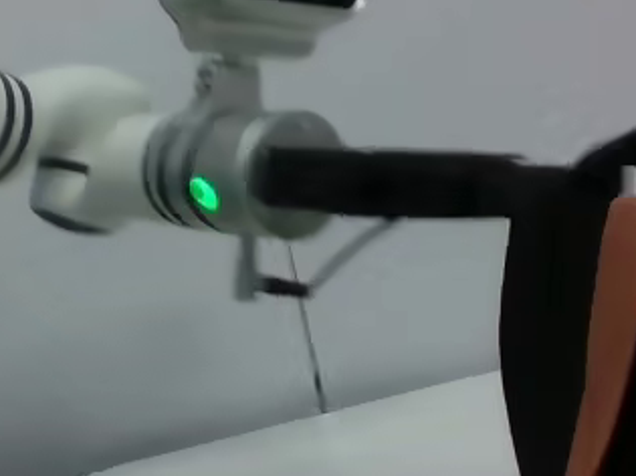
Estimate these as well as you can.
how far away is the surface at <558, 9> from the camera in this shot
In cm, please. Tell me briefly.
Depth: 88.8 cm.
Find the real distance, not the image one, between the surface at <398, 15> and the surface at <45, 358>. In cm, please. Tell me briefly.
roughly 34.7 cm
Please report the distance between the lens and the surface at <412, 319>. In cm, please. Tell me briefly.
I'd estimate 90.1 cm.
